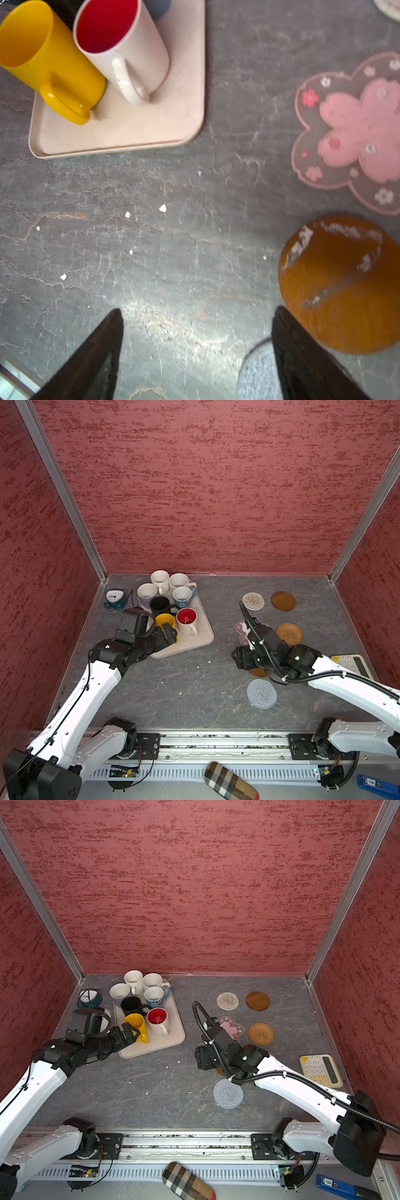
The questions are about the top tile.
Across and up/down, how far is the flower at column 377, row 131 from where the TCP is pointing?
Right by 18.4 centimeters; up by 4.0 centimeters
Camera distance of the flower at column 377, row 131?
22.1 centimeters
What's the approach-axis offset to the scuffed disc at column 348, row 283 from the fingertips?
8.1 centimeters
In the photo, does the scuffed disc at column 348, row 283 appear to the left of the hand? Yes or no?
No
